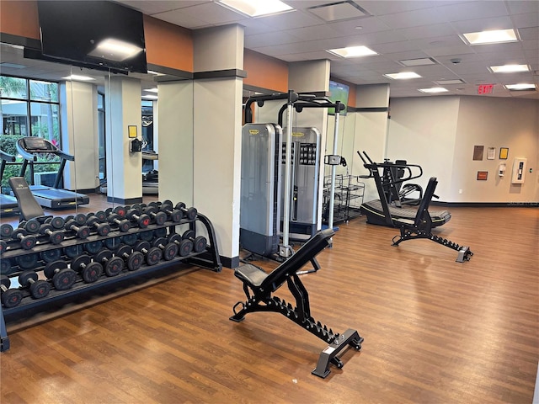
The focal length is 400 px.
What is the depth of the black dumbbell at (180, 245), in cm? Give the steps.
Edges: (168, 242), (193, 242)
Actual size: about 27.0 cm
Size in the image = 193 - 168 = 25 px
Distance from the camera = focal length * actual size / size in the image = 400 * 27.0 / 25 = 432.0 cm
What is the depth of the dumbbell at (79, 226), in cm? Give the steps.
Edges: (81, 213), (81, 239)
Actual size: about 23.1 cm
Size in the image = 239 - 213 = 26 px
Distance from the camera = focal length * actual size / size in the image = 400 * 23.1 / 26 = 355.4 cm
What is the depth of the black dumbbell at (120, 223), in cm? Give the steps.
Edges: (110, 213), (129, 230)
Actual size: about 25.1 cm
Size in the image = sqrt((129 - 110)^2 + (230 - 213)^2) = 25 px
Distance from the camera = focal length * actual size / size in the image = 400 * 25.1 / 25 = 401.6 cm
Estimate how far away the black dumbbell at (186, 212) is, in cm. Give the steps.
Edges: (174, 206), (196, 216)
Actual size: about 28.1 cm
Size in the image = sqrt((196 - 174)^2 + (216 - 206)^2) = 24 px
Distance from the camera = focal length * actual size / size in the image = 400 * 28.1 / 24 = 468.3 cm
